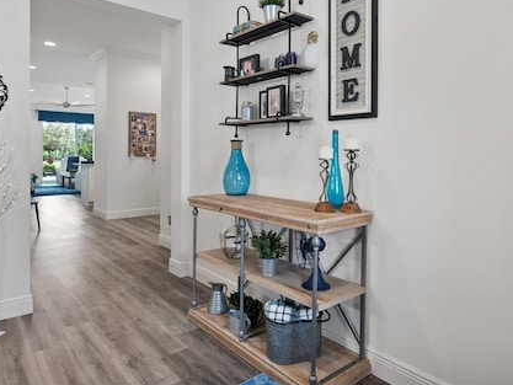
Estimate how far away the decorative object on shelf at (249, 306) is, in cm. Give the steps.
Endpoints: (230, 293), (260, 321)
True span: about 25.4 cm
Span in pixels = sqrt((260 - 230)^2 + (321 - 293)^2) = 41 px
Focal length: about 370 px
Distance = focal length * true span / span in pixels = 370 * 25.4 / 41 = 229.2 cm
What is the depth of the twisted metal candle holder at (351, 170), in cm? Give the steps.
Endpoints: (351, 138), (351, 213)
True span: about 37.5 cm
Span in pixels = 213 - 138 = 75 px
Distance = focal length * true span / span in pixels = 370 * 37.5 / 75 = 185.0 cm
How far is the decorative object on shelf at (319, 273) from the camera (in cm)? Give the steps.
Endpoints: (318, 237), (319, 291)
True span: about 27.4 cm
Span in pixels = sqrt((319 - 318)^2 + (291 - 237)^2) = 54 px
Distance = focal length * true span / span in pixels = 370 * 27.4 / 54 = 187.7 cm
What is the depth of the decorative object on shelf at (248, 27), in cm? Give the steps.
Endpoints: (232, 31), (261, 23)
True span: about 20.1 cm
Span in pixels = sqrt((261 - 232)^2 + (31 - 23)^2) = 30 px
Distance = focal length * true span / span in pixels = 370 * 20.1 / 30 = 247.9 cm
